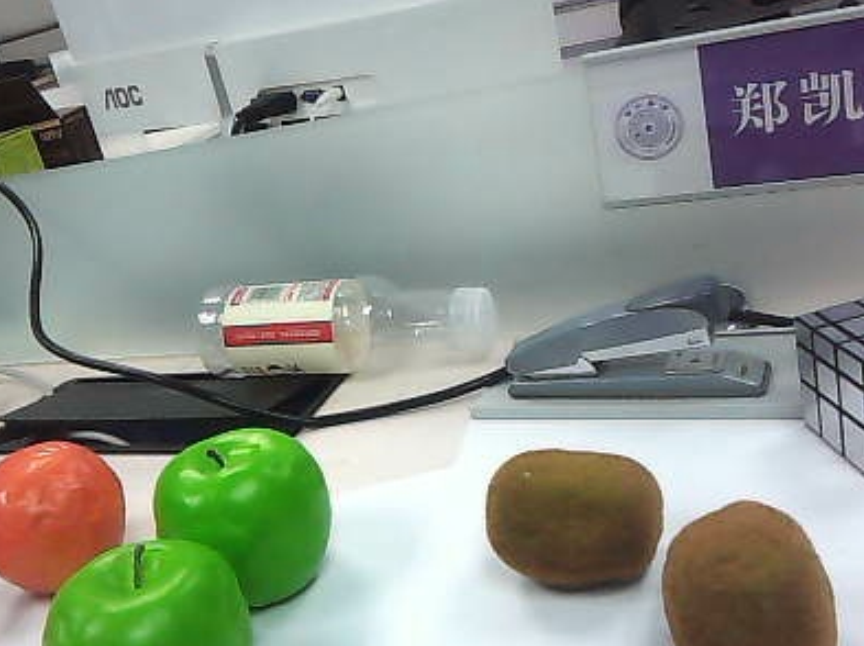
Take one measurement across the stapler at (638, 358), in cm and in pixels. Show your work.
Real size ≈ 5.3 cm
Edge pixels: (637, 298), (639, 397)
Size in pixels = √((639 - 637)² + (397 - 298)²) = 99 px
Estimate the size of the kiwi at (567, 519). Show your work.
Real size ≈ 6.7 cm
Edge pixels: (486, 519), (660, 519)
Size in pixels = 660 - 486 = 174 px
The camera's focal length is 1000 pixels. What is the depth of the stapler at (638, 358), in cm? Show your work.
Depth = focal length · real size / size in pixels = 1000 · 5.3 / 99 = 53.5 cm
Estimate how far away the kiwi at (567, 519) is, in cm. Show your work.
Depth = focal length · real size / size in pixels = 1000 · 6.7 / 174 = 38.5 cm
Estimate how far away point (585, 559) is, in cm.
39.2
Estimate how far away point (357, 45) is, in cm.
76.7
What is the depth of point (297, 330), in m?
0.652
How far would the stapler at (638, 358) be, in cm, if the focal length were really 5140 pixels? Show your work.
Depth = focal length · real size / size in pixels = 5140 · 5.3 / 99 = 275.2 cm
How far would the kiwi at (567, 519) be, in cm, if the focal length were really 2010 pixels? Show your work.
Depth = focal length · real size / size in pixels = 2010 · 6.7 / 174 = 77.4 cm
